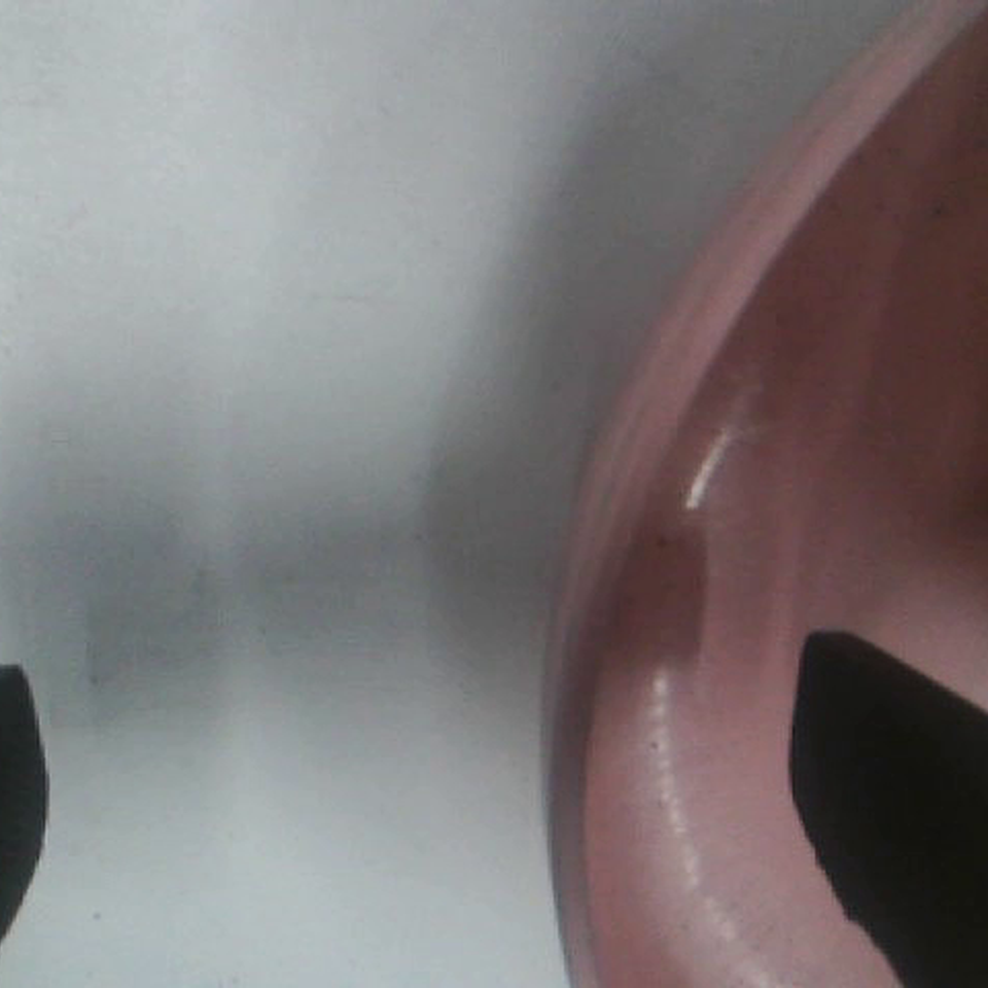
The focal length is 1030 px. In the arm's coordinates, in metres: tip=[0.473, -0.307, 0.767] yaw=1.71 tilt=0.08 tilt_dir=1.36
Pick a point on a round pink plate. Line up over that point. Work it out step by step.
Round pink plate: pixel (809, 620)
Going straight down, the gripper lands at: (392, 672)
Gap right in the picture ≈ 0.054 m
Gap up in the picture ≈ 0.006 m
Picture right, in the arm's axes = (cos(yaw), sin(yaw)) = (cos(1.71), sin(1.71)) = (-0.139, 0.990)
Picture up, in the arm's axes = (-sin(yaw), cos(yaw)) = (-0.990, -0.139)
Move = gap right * picture right + gap up * picture up = 0.054 * (-0.139, 0.990) + 0.006 * (-0.990, -0.139) = (-0.013, 0.053) m
Target = tip + move = (0.473, -0.307) + (-0.013, 0.053) = (0.460, -0.254) m
Distance to move = sqrt((-0.013)^2 + 0.053^2) = 0.055 m
Lined up already (within 0.02 m)? 0.055 >= 0.02, so no
